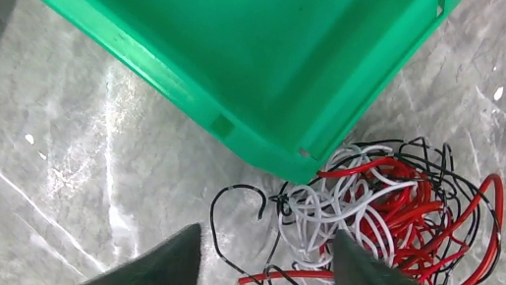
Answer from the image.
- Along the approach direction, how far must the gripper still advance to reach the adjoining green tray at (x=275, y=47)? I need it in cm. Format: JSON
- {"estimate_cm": 10.1}
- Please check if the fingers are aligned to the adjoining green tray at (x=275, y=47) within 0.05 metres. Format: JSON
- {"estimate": true}
